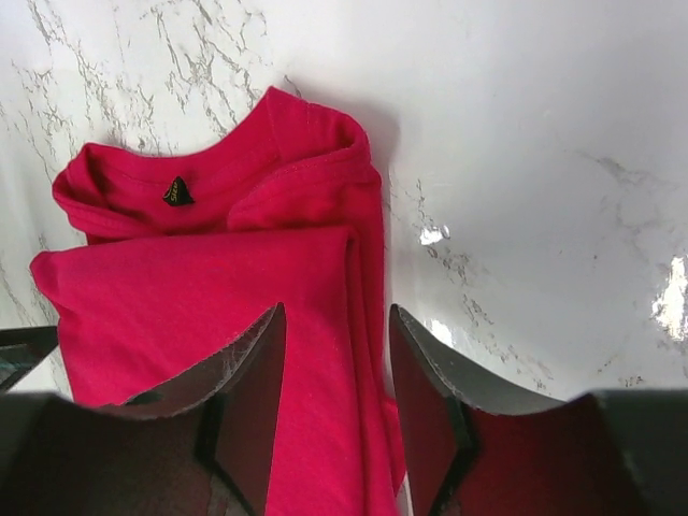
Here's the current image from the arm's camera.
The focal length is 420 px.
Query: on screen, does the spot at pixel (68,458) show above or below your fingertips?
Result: below
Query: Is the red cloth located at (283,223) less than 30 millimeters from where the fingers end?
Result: no
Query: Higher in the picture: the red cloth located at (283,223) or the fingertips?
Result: the red cloth located at (283,223)
